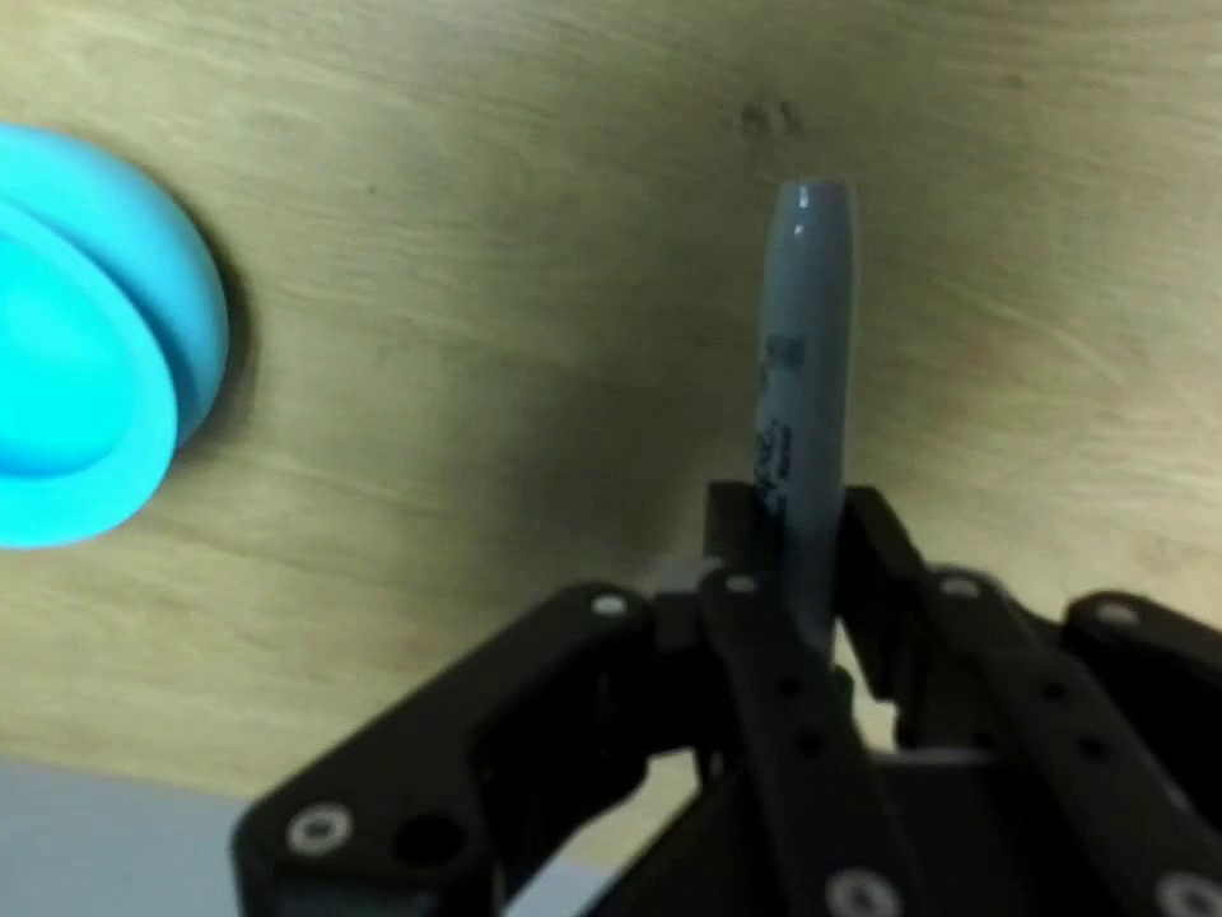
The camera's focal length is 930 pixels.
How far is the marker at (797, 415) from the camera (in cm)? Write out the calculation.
Physical size ≈ 1.5 cm
Opposite edges: (757, 414), (846, 418)
Size in the image = √((846 - 757)² + (418 - 414)²) = 89 px
Depth = focal length · physical size / size in the image = 930 · 1.5 / 89 = 15.7 cm
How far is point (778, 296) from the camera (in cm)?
15.5
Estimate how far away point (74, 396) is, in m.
0.26
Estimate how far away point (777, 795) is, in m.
0.08
